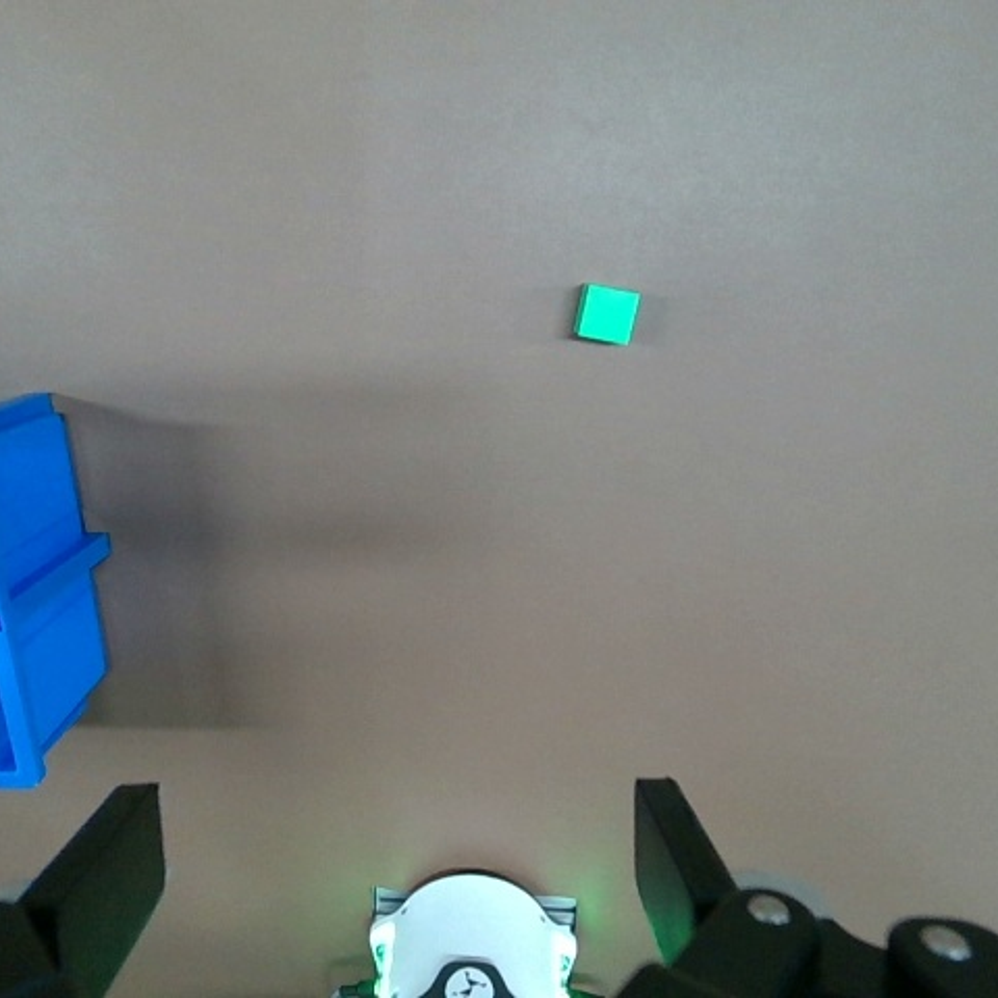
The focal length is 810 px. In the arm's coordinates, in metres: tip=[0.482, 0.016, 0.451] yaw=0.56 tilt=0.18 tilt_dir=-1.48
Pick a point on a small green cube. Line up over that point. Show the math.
Small green cube: at (606, 312)
Going straight down, the gripper lands at: (481, 413)
Error right in the image ≈ 0.087 m
Error up in the image ≈ 0.074 m
Image right, in the arm's axes = (cos(yaw), sin(yaw)) = (cos(0.56), sin(0.56)) = (0.847, 0.531)
Image up, in the arm's axes = (-sin(yaw), cos(yaw)) = (-0.531, 0.847)
Move = error right * image right + error up * image up = 0.087 * (0.847, 0.531) + 0.074 * (-0.531, 0.847) = (0.034, 0.109) m
Goal = tip + move = (0.482, 0.016) + (0.034, 0.109) = (0.516, 0.125) m
Length of the move = sqrt(0.034^2 + 0.109^2) = 0.114 m
Lined up to begin with (within 0.02 m)? 0.114 >= 0.02, so no
